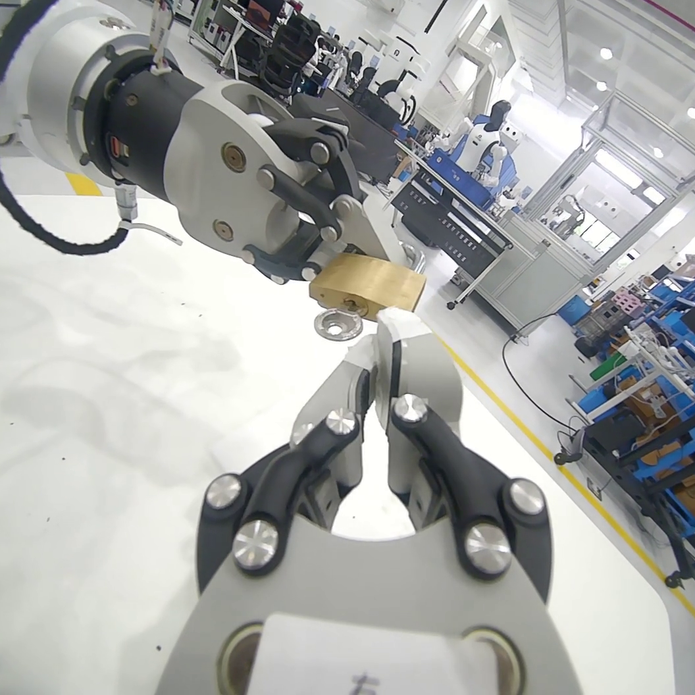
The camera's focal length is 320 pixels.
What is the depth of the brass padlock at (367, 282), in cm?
18.1
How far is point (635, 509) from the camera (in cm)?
206.1
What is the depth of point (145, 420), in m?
0.263
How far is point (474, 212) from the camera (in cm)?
257.1
